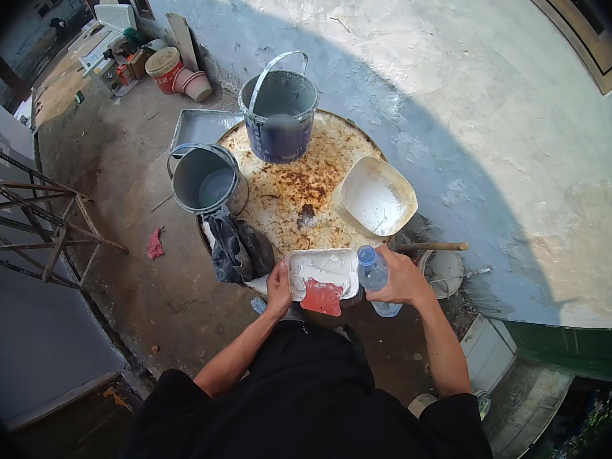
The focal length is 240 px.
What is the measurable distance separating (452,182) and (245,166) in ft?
2.826

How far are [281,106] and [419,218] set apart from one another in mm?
1082

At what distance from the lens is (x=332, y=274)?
560mm

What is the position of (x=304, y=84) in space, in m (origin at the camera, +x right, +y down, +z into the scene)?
(-0.004, -0.362, 0.508)

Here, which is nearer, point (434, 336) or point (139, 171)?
point (434, 336)

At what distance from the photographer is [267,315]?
0.474m

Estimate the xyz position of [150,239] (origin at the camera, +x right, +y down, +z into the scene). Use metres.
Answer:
(-1.110, 0.074, 1.404)

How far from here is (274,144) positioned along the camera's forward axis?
53.4 centimetres

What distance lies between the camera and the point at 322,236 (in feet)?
2.003

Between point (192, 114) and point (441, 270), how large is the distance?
5.882 feet

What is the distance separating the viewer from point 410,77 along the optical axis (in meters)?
0.632

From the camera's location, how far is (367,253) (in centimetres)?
40.0

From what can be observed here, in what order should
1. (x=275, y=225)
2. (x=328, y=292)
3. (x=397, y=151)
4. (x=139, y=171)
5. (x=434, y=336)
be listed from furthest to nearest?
(x=139, y=171) → (x=397, y=151) → (x=275, y=225) → (x=328, y=292) → (x=434, y=336)

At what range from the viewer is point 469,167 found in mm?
751

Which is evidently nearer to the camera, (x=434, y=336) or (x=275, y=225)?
(x=434, y=336)

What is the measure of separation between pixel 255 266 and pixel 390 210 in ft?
1.295

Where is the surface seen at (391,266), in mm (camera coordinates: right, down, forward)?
(148, 64, 385)

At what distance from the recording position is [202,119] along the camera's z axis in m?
1.061

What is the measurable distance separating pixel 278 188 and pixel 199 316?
4.022 ft

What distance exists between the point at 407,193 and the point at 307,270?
309 mm

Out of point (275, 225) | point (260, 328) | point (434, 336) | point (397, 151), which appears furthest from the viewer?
point (397, 151)

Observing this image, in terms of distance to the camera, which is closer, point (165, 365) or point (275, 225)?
point (275, 225)

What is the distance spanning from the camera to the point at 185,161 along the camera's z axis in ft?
1.569
